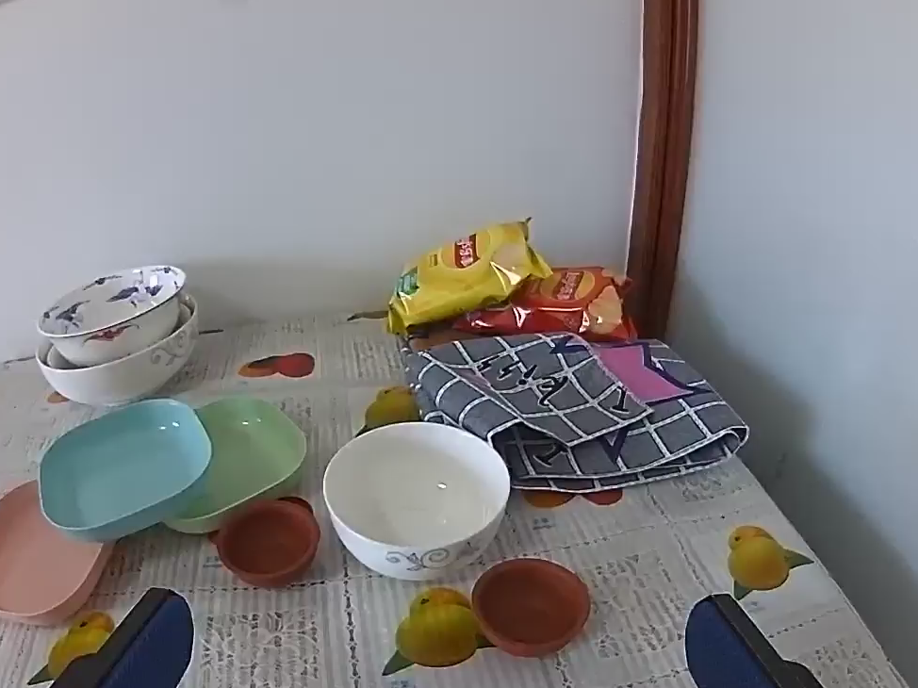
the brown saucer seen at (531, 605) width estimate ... 7 cm
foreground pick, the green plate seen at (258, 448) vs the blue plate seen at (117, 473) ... the blue plate
